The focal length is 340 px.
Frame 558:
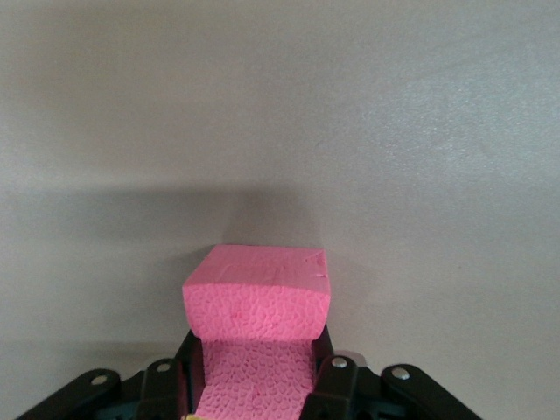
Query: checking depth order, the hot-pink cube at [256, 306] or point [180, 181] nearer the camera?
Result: The hot-pink cube at [256, 306]
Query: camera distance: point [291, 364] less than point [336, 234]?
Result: Yes
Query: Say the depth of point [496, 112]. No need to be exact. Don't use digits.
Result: One hundred seventy-one millimetres
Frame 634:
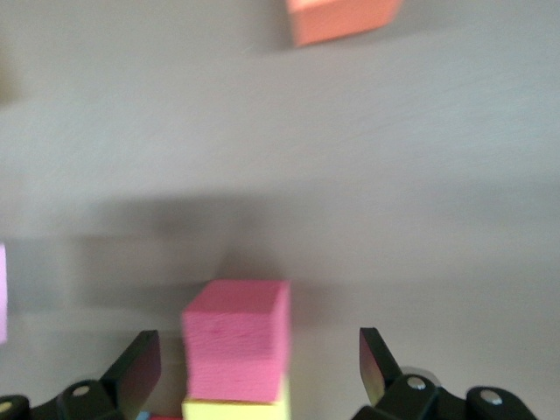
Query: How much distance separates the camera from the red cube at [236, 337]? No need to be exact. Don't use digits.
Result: Two hundred eleven millimetres
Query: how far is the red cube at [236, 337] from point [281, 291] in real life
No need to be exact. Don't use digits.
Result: Fifty millimetres
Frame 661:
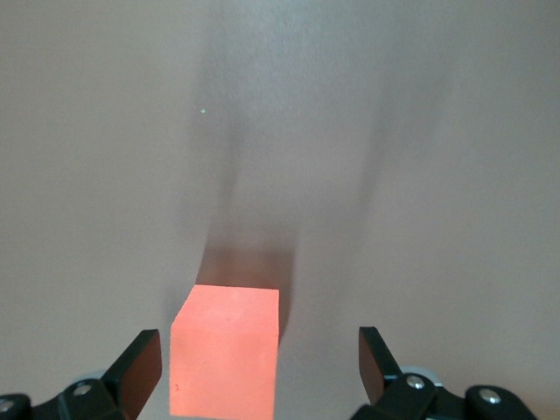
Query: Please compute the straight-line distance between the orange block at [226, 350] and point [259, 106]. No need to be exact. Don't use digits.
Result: One hundred fifty-one millimetres
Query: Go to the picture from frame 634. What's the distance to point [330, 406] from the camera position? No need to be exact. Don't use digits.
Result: Two hundred seventy-six millimetres
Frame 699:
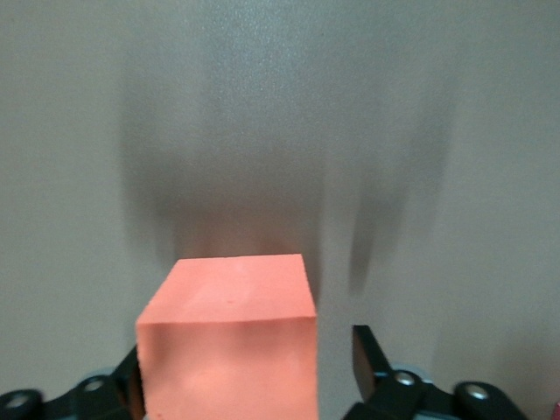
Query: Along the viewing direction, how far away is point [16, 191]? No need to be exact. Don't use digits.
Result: One hundred sixty-one millimetres
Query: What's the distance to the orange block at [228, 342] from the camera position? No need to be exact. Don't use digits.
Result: One hundred nine millimetres
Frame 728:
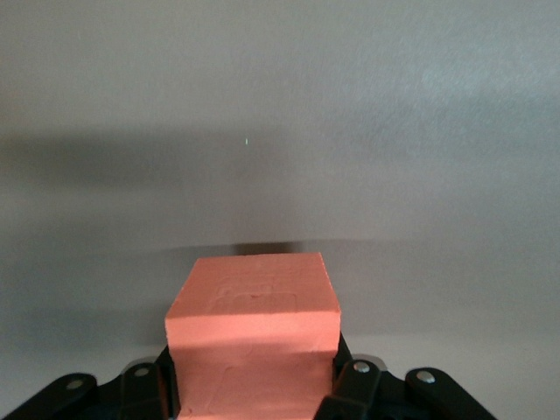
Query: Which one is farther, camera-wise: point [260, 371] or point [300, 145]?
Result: Point [300, 145]
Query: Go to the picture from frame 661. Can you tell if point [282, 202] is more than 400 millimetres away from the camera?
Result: No
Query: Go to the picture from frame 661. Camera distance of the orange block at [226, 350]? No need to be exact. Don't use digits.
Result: One hundred eighty-seven millimetres
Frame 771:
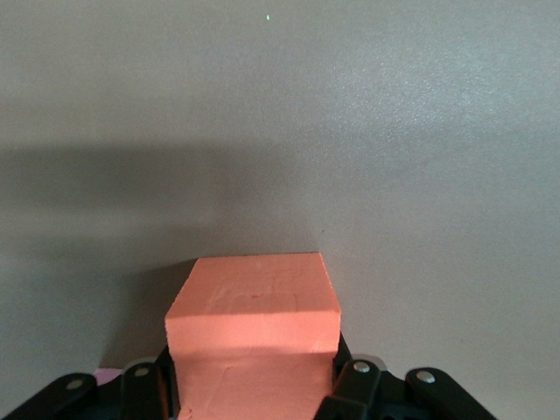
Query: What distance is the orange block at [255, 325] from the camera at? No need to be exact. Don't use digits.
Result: One hundred fifteen millimetres
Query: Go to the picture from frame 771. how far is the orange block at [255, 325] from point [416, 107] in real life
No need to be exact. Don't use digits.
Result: One hundred twenty-two millimetres
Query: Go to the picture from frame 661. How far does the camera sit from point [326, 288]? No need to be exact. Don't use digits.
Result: Two hundred forty-seven millimetres
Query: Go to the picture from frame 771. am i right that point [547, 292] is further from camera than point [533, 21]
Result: Yes
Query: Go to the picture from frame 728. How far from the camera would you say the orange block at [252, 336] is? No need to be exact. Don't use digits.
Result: One hundred sixteen millimetres
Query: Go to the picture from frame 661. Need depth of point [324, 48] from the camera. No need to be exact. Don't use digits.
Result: Two hundred fifteen millimetres
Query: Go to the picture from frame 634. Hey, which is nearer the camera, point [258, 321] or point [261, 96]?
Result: Point [258, 321]
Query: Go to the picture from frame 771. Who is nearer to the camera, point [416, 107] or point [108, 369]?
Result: Point [416, 107]
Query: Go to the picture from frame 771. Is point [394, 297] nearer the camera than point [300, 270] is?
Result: No
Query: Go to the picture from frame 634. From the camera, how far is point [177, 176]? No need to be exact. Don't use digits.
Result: Two hundred sixty millimetres
